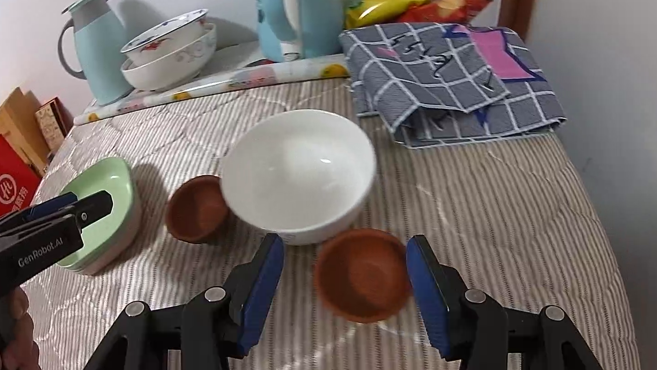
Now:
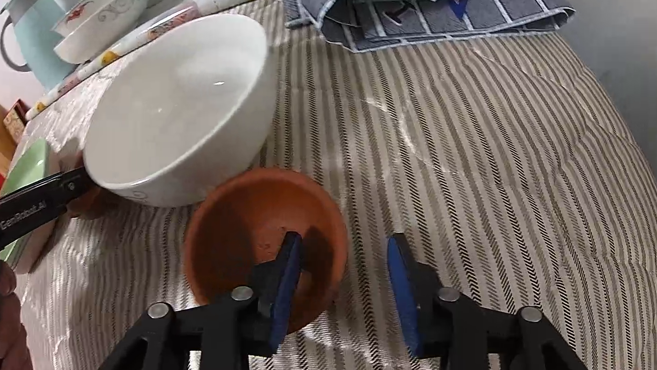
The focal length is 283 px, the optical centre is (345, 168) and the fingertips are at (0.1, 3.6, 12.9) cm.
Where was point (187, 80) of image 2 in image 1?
[295, 151]
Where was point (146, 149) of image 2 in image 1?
[262, 198]
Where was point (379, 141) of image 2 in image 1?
[425, 215]
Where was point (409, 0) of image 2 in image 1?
[448, 109]
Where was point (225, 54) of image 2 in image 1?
[329, 140]
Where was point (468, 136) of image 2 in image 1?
[478, 214]
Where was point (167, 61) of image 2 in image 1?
[279, 134]
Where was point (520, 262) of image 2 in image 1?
[505, 294]
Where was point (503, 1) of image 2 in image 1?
[514, 111]
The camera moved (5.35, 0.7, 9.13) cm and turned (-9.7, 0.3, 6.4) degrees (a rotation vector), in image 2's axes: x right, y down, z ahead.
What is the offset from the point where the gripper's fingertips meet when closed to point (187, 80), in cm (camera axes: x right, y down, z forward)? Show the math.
Same point in image 1: (295, 151)
Lens distortion: too large to triangulate
Depth by eye ~ 16.4 cm
Right of the camera ~ -10.8 cm
Down from the camera ~ -6.0 cm
Offset = (right, down, depth) - fingertips = (-10.8, -6.0, 16.4) - (0.1, 3.6, 12.9) = (-10.9, -9.6, 3.5) cm
Between the fingers? no
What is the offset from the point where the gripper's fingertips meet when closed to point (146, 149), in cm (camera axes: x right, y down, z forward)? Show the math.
Same point in image 1: (262, 198)
Lens distortion: too large to triangulate
Depth by eye ~ 14.8 cm
Right of the camera ~ -12.7 cm
Down from the camera ~ -1.2 cm
Offset = (right, down, depth) - fingertips = (-12.7, -1.2, 14.8) - (0.1, 3.6, 12.9) = (-12.8, -4.8, 1.9) cm
Between the fingers? no
